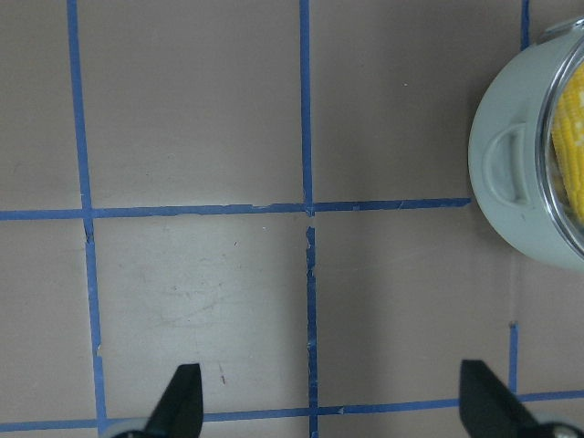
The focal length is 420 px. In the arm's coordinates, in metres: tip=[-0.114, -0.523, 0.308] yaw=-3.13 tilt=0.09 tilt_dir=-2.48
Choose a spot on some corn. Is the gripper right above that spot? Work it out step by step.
Corn: at (568, 119)
Where the gripper would land: (287, 256)
Offset right in the image ≈ 0.262 m
Offset up in the image ≈ 0.133 m
Image right, in the arm's axes = (cos(yaw), sin(yaw)) = (cos(-3.13), sin(-3.13)) = (-1.000, -0.012)
Image up, in the arm's axes = (-sin(yaw), cos(yaw)) = (0.012, -1.000)
Move = offset right × image right + offset up × image up = 0.262 × (-1.000, -0.012) + 0.133 × (0.012, -1.000) = (-0.260, -0.136) m
Goal = tip + move = (-0.114, -0.523) + (-0.260, -0.136) = (-0.374, -0.659) m
Distance to move = √((-0.260)² + (-0.136)²) = 0.293 m
Lined up (within 0.02 m)? 0.293 ≥ 0.02, so no
